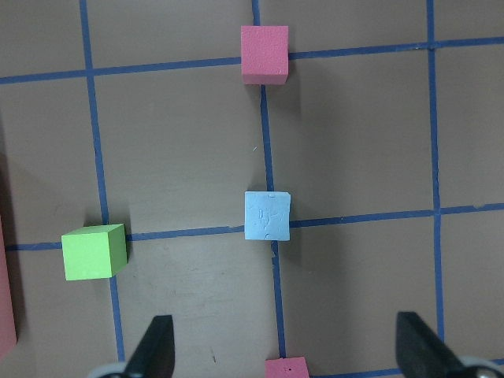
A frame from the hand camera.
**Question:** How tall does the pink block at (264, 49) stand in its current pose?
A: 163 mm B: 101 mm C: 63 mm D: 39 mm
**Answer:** C

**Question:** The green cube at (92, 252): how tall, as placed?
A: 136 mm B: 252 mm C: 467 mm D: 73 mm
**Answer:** D

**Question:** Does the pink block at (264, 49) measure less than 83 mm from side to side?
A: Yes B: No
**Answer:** A

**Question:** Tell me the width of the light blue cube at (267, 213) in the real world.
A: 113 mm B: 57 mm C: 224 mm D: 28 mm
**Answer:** B

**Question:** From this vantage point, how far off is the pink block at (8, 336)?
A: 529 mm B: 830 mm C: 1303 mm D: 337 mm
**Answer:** A

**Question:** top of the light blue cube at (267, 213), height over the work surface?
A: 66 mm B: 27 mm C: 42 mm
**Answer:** A

